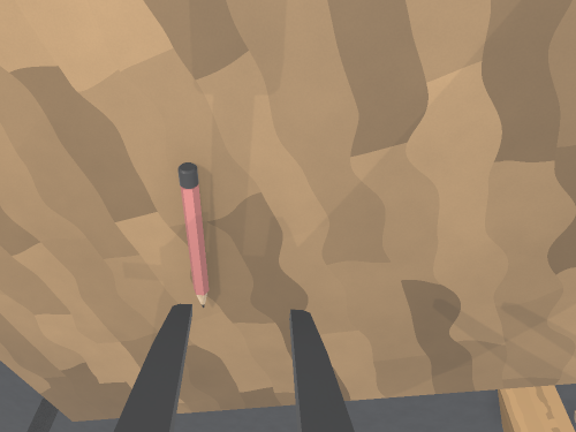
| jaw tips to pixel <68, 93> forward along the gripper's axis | 4 inches. |
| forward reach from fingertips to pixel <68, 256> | 5 inches. |
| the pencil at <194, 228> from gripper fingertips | 4 inches. |
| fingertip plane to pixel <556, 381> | 4 inches. |
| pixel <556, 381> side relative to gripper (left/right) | Right. |
